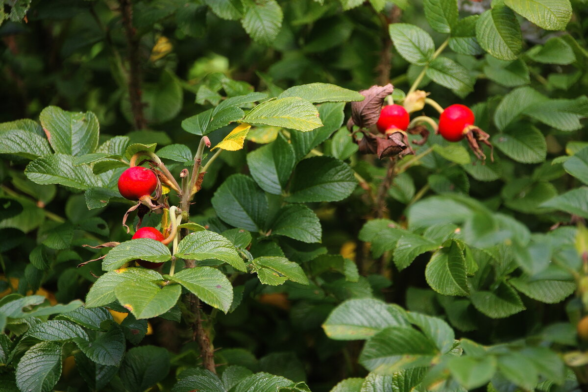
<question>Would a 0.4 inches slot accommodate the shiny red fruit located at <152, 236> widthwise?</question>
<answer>nope</answer>
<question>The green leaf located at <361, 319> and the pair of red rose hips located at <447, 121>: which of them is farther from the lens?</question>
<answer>The pair of red rose hips is further away.</answer>
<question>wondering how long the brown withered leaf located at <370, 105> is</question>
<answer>I'd say 1.5 inches.</answer>
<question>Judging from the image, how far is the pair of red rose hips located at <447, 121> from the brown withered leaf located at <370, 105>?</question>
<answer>2.7 inches</answer>
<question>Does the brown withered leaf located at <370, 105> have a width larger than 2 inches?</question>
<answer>nope</answer>
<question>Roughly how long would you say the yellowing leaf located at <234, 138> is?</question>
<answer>I make the yellowing leaf located at <234, 138> about 1.1 inches.</answer>
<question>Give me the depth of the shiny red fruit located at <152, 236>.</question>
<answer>Around 17.7 inches.</answer>
